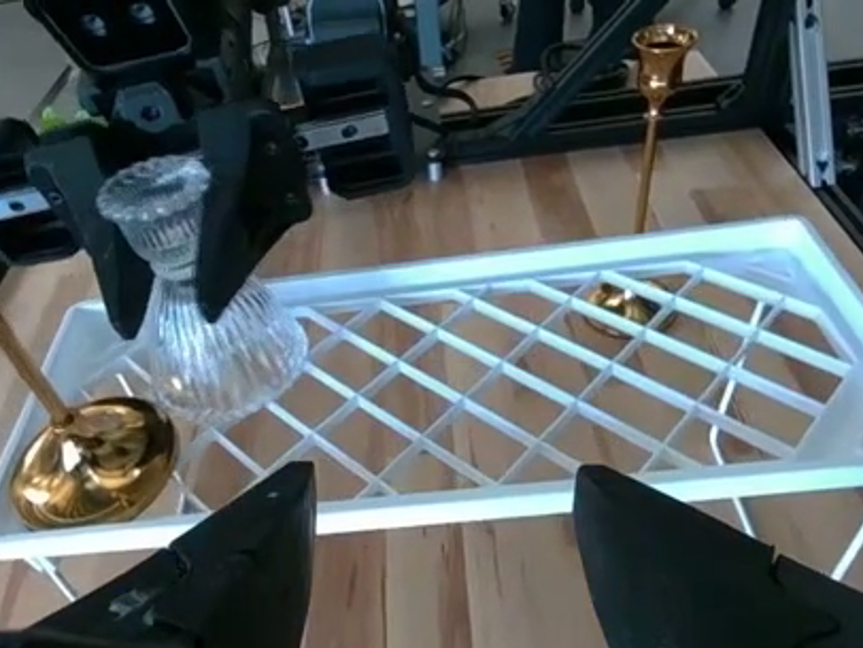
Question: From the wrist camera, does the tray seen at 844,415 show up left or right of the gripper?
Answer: Right.

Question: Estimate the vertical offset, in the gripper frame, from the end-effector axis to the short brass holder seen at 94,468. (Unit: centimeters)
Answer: Down 6.3 centimeters.

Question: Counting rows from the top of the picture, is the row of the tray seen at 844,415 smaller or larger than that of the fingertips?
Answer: Smaller.

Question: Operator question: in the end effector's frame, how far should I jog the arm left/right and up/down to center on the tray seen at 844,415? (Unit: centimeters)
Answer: Right 16.3 centimeters / down 4.2 centimeters.

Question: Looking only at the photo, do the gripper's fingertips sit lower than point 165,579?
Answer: No.

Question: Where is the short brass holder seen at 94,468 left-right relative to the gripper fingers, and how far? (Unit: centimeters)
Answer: Left 12.2 centimeters.

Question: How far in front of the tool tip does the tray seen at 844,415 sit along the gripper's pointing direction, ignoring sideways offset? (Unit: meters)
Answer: Roughly 0.143 meters.

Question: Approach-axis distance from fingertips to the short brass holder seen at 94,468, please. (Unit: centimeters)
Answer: Roughly 14.0 centimeters.

